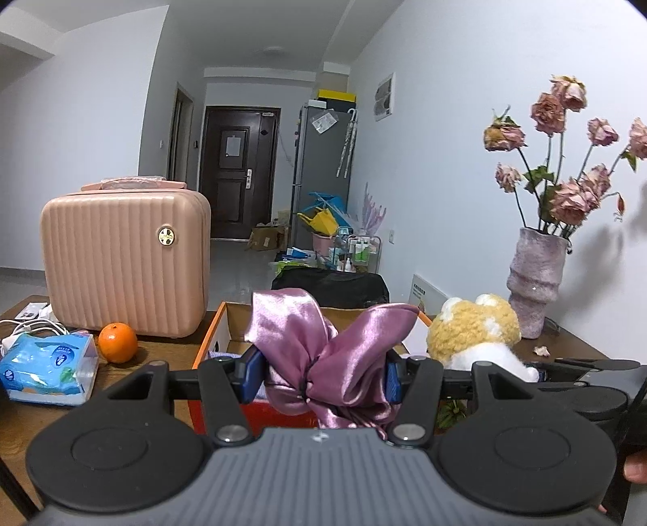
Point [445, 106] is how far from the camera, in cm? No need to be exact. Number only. 126
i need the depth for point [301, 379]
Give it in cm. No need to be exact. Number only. 12
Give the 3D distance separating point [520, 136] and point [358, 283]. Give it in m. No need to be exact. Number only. 0.97
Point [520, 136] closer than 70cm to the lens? Yes
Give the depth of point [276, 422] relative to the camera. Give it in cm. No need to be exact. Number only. 26
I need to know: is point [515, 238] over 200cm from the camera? No
